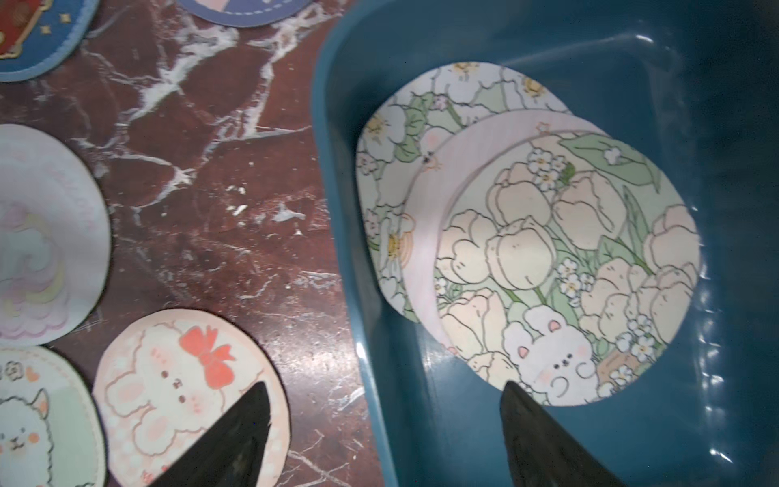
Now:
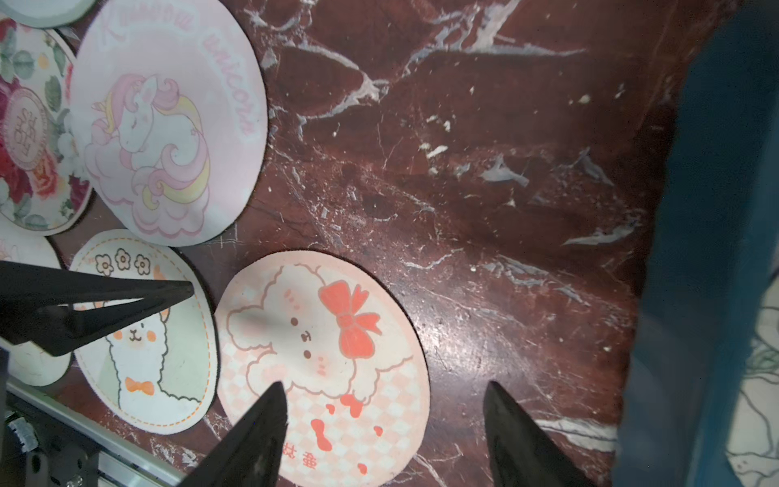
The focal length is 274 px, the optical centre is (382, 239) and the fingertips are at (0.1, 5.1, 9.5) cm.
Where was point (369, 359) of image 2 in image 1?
[231, 384]
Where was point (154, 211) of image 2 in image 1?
[18, 317]
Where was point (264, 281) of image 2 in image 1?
[131, 347]
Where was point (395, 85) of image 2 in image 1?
[199, 170]
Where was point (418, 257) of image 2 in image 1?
[248, 290]
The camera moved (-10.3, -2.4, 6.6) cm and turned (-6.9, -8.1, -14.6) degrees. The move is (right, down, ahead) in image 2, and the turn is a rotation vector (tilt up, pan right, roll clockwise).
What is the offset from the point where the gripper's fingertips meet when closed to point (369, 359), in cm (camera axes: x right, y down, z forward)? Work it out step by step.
Same point in image 1: (231, 384)
Lens distortion: small
Without the rotation = (231, 384) rotated by (6.9, 8.1, 14.6) degrees = (260, 304)
Shift in x = 260 − 369 = -109 px
Pixels from centre = 260 − 382 = -122 px
Depth = (focal length × move right − pixels from centre × move ahead) / shift = (274 × (-10.3) − (-122) × 6.6) / (-109) = (-2822.2 − (-805.2)) / (-109) = -2017 / (-109) = 18.5 cm
Right of the camera ≈ -0.9 cm
Down from the camera ≈ 7.5 cm
From the fingertips = (right, down, depth) − fingertips = (-0.9, 7.5, 18.5) − (0.1, 5.1, 9.5) = (-1.0, 2.4, 9.0) cm
Between the fingers? no
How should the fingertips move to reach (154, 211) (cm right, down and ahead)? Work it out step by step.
Same point in image 1: (18, 317)
Lens distortion: small
Without the rotation = (18, 317) rotated by (6.9, 8.1, 14.6) degrees = (108, 199)
Shift in x = 108 − 154 = -46 px
Pixels from centre = 108 − 382 = -274 px
Depth = (focal length × move right − pixels from centre × move ahead) / shift = (274 × (-10.3) − (-274) × 6.6) / (-46) = (-2822.2 − (-1808.4)) / (-46) = -1013.8 / (-46) = 22.0 cm
Right of the camera = (x − centre x) × depth / focal length = (154 − 382) × 22.0 / 274 = -18.3 cm
Down from the camera = (y − centre y) × depth / focal length = (211 − 239) × 22.0 / 274 = -2.2 cm
From the fingertips = (right, down, depth) − fingertips = (-18.3, -2.2, 22.0) − (0.1, 5.1, 9.5) = (-18.4, -7.3, 12.5) cm
Between the fingers? no
